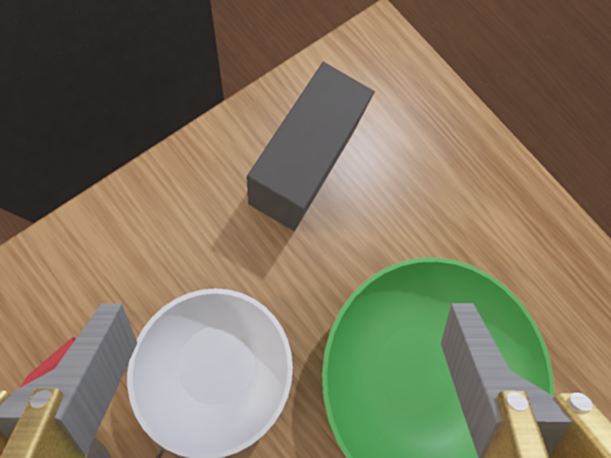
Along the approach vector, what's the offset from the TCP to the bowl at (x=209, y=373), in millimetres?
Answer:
Approx. 78 mm.
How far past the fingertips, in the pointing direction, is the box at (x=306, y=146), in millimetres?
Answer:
About 157 mm, forward only.
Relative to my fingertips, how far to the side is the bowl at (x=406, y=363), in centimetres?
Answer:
Roughly 8.0 cm right for the bowl at (x=406, y=363).
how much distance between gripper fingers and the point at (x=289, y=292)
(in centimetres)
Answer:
17.1 cm.
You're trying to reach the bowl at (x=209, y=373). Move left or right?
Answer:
I'd say left.
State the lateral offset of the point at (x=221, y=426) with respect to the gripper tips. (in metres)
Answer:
0.050 m left, roughly.
